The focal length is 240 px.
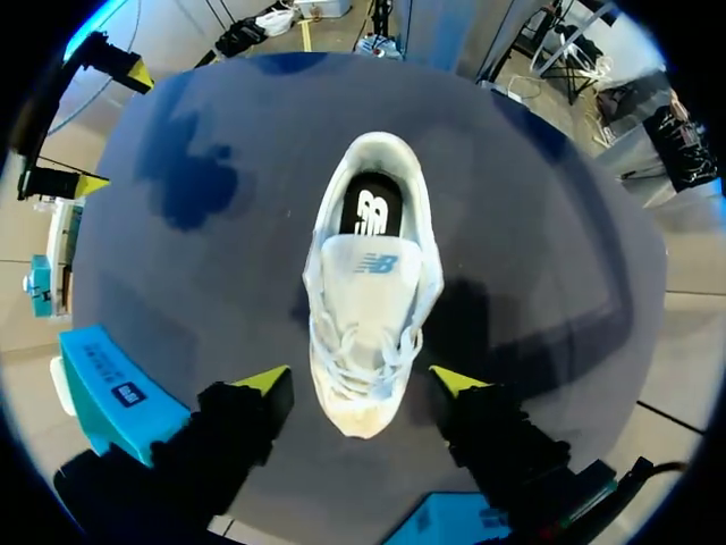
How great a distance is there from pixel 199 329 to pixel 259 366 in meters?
0.11

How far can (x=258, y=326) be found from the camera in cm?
27.1

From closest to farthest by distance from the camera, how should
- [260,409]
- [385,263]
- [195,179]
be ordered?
[260,409] → [385,263] → [195,179]

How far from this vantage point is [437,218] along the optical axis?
261mm

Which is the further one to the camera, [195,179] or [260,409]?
[195,179]

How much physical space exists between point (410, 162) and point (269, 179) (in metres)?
0.20

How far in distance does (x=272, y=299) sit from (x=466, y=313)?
0.23m

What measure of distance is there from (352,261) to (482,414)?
5.24 inches

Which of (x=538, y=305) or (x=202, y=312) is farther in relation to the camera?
(x=202, y=312)

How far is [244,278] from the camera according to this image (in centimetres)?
27.2

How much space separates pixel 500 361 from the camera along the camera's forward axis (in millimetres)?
254

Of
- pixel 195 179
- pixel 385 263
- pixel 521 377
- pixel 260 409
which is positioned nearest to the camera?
pixel 260 409

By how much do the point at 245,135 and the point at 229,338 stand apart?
0.941ft

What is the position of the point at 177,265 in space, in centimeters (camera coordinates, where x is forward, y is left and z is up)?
(27.9, 27.2, 1.9)

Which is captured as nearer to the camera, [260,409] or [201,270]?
[260,409]

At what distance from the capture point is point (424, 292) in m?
0.16

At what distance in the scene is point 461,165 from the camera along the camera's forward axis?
259mm

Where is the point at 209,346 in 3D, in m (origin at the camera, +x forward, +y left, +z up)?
(0.275, 0.210, -0.095)

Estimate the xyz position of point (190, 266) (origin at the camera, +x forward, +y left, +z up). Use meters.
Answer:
(0.278, 0.243, 0.017)

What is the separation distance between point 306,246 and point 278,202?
0.07 metres

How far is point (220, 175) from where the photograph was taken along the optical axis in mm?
277

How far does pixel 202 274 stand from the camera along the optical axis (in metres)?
0.28

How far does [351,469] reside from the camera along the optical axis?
262 millimetres
